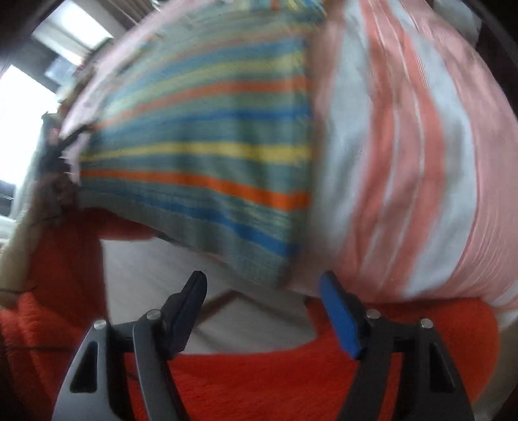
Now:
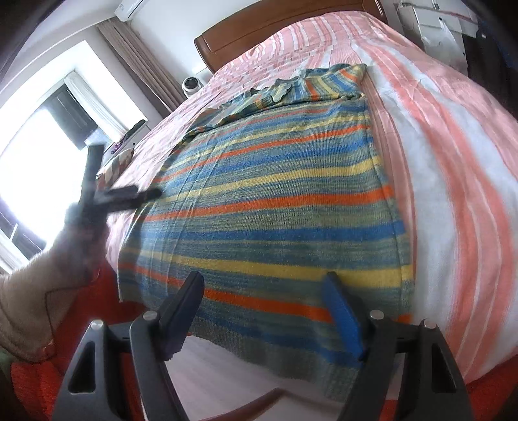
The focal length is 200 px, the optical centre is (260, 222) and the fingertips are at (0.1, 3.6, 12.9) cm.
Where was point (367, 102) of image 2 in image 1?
[323, 16]
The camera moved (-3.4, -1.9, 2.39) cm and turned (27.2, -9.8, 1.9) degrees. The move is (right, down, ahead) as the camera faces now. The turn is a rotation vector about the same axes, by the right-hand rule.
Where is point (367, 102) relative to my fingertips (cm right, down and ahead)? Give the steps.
Match in image 1: (323, 16)
Lens distortion: too large to triangulate
Depth ~ 18.7 cm
Right of the camera ~ 13.2 cm
Down from the camera ~ -14.8 cm
From the fingertips = (right, down, depth) - fingertips = (13.2, -14.8, 18.7) - (0.1, 3.6, 12.9) = (13.1, -18.4, 5.8) cm
Between the fingers? no
